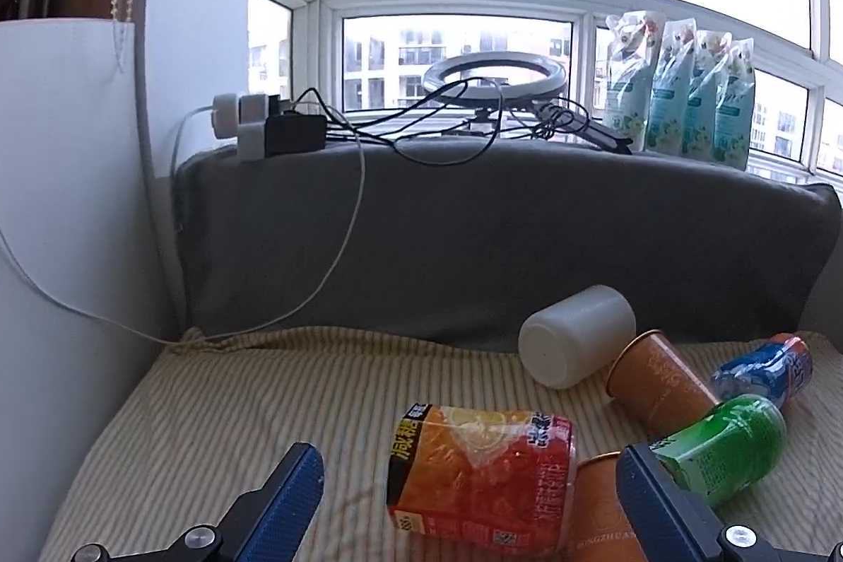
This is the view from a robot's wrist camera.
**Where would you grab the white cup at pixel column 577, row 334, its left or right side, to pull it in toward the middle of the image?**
Left.

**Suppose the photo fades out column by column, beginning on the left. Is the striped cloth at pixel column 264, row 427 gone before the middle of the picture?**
Yes.

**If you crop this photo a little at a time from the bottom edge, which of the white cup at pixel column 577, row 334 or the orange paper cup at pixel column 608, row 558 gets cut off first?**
The orange paper cup.

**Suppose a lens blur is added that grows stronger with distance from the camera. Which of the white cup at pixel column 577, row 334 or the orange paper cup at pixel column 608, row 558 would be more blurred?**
The white cup.

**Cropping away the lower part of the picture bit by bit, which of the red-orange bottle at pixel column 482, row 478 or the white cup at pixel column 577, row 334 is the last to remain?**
The white cup.

